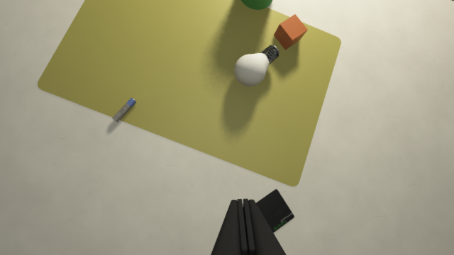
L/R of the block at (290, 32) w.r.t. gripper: right
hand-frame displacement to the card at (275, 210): 8 cm right / 20 cm down / 21 cm forward
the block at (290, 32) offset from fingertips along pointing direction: 36 cm
